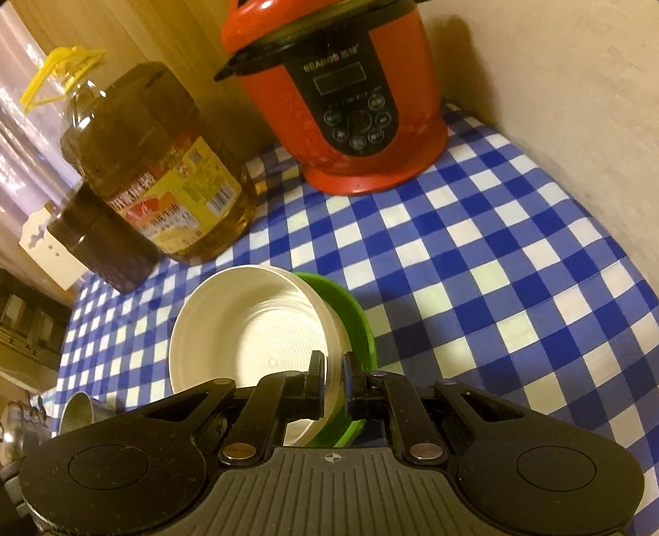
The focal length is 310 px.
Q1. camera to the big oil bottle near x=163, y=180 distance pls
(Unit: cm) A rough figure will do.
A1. 31 centimeters

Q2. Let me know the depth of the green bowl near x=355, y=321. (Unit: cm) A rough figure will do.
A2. 18 centimeters

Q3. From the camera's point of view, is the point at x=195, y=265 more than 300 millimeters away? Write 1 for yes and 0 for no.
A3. 1

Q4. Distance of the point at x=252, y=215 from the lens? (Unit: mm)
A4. 425 millimeters

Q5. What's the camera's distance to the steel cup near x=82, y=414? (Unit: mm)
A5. 317 millimeters

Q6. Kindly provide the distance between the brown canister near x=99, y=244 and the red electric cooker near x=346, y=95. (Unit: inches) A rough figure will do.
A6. 17 inches

